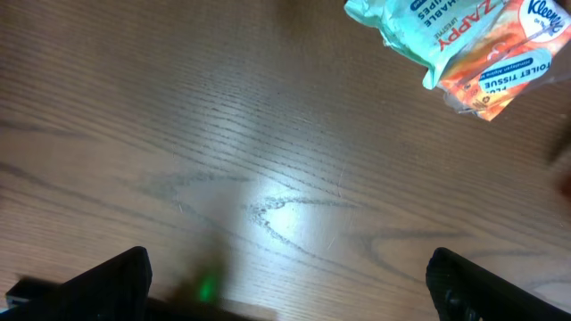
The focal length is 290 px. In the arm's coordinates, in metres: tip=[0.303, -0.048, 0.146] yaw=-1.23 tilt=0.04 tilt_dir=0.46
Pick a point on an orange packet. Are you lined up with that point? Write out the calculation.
Orange packet: pixel (508, 58)
Spot straight below the gripper: (289, 123)
Gap right in the picture: about 0.141 m
Gap up in the picture: about 0.055 m
Picture right, in the arm's axes = (cos(yaw), sin(yaw)) = (cos(-1.23), sin(-1.23)) = (0.334, -0.942)
Picture up, in the arm's axes = (-sin(yaw), cos(yaw)) = (0.942, 0.334)
Move = gap right * picture right + gap up * picture up = 0.141 * (0.334, -0.942) + 0.055 * (0.942, 0.334) = (0.099, -0.114) m
New position = tip + move = (0.303, -0.048) + (0.099, -0.114) = (0.402, -0.162) m
Distance to move = sqrt(0.099^2 + (-0.114)^2) = 0.151 m
Lined up (within 0.02 m)? 0.151 >= 0.02, so no
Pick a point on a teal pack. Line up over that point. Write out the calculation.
Teal pack: pixel (429, 28)
Spot straight below the gripper: (289, 123)
Gap right in the picture: about 0.084 m
Gap up in the picture: about 0.072 m
Picture right, in the arm's axes = (cos(yaw), sin(yaw)) = (cos(-1.23), sin(-1.23)) = (0.334, -0.942)
Picture up, in the arm's axes = (-sin(yaw), cos(yaw)) = (0.942, 0.334)
Move = gap right * picture right + gap up * picture up = 0.084 * (0.334, -0.942) + 0.072 * (0.942, 0.334) = (0.096, -0.055) m
New position = tip + move = (0.303, -0.048) + (0.096, -0.055) = (0.399, -0.103) m
Distance to move = sqrt(0.096^2 + (-0.055)^2) = 0.111 m
Already lined up (within 0.02 m)? 0.111 >= 0.02, so no
